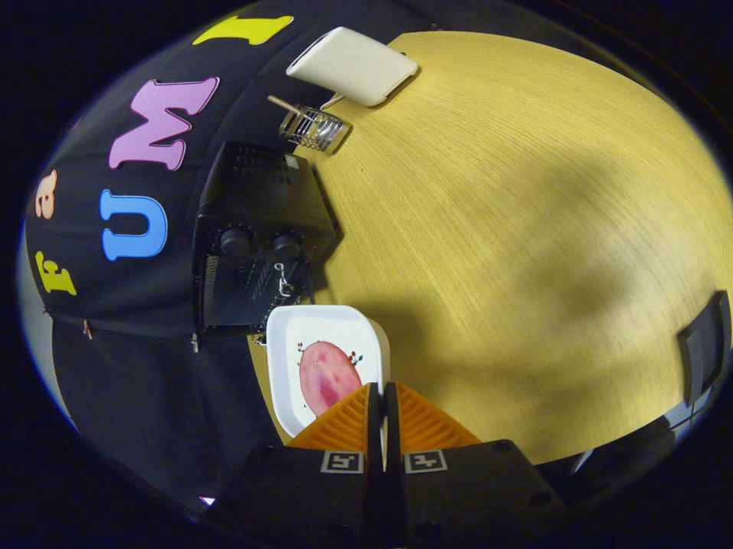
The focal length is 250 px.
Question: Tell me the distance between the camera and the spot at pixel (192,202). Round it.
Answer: The spot at pixel (192,202) sits about 64cm away.

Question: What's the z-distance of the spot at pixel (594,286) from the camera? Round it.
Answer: 12cm from the camera.

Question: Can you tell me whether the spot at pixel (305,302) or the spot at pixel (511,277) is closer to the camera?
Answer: The spot at pixel (511,277) is closest.

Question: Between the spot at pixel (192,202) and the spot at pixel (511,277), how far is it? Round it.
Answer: Best guess: 88cm.

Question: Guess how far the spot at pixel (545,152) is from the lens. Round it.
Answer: Depth: 14cm.

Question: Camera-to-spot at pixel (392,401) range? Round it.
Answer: About 11cm.

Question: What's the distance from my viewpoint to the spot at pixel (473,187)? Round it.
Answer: Its depth is about 19cm.

